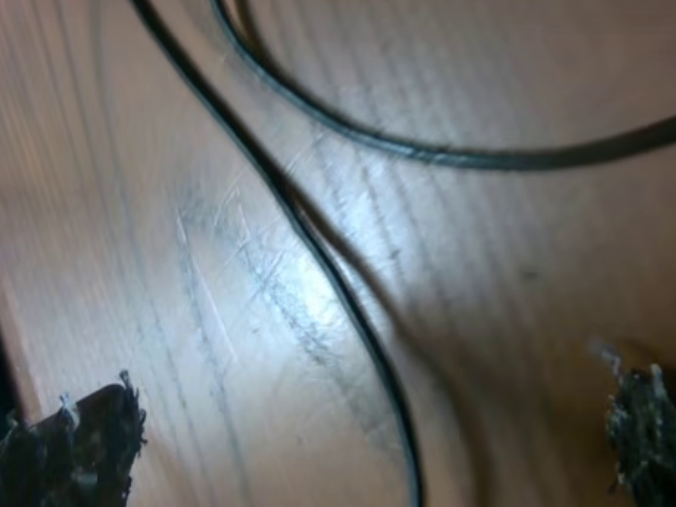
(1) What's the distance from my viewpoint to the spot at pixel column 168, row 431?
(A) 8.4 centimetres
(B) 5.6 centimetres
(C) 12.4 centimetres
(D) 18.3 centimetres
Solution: D
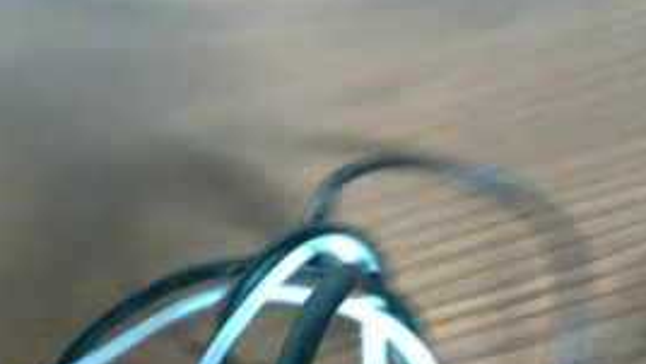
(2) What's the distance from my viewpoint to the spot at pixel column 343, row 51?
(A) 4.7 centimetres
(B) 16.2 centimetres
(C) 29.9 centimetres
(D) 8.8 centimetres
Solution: C
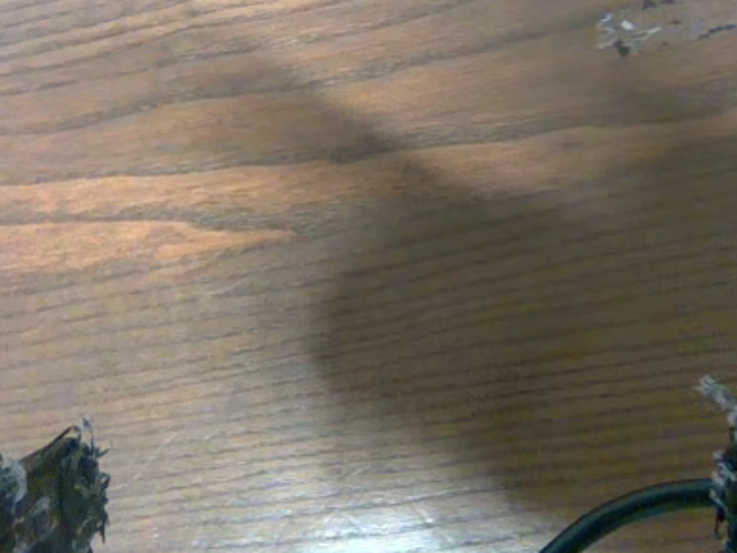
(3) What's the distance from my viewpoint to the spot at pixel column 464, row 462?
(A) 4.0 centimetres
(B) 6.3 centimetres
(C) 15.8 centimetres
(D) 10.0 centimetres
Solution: C
